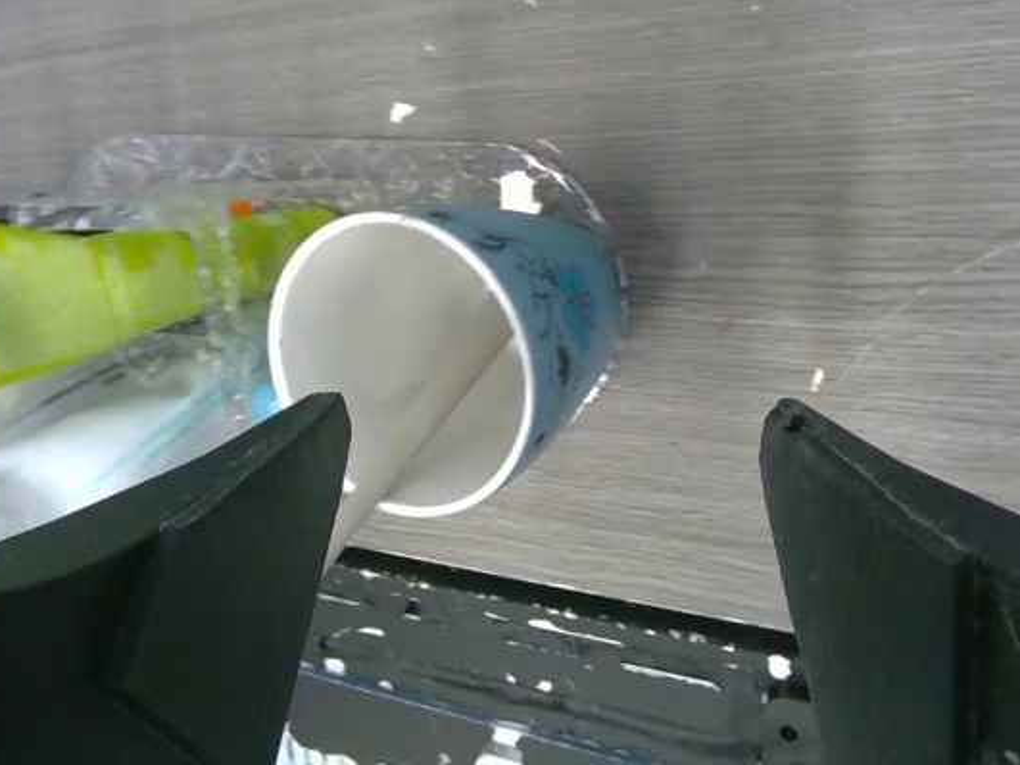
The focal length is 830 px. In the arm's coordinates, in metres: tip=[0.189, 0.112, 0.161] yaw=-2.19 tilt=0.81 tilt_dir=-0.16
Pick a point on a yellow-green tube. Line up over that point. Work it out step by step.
Yellow-green tube: pixel (45, 298)
Spot straight below the gripper: (738, 300)
Offset right in the image ≈ -0.162 m
Offset up in the image ≈ 0.009 m
Image right, in the arm's axes = (cos(yaw), sin(yaw)) = (cos(-2.19), sin(-2.19)) = (-0.580, -0.814)
Image up, in the arm's axes = (-sin(yaw), cos(yaw)) = (0.814, -0.580)
Move = offset right × image right + offset up × image up = -0.162 × (-0.580, -0.814) + 0.009 × (0.814, -0.580) = (0.101, 0.127) m
Target = tip + move = (0.189, 0.112) + (0.101, 0.127) = (0.290, 0.239) m
Distance to move = √(0.101² + 0.127²) = 0.162 m
Lined up before the move (within 0.02 m)? 0.162 ≥ 0.02, so no
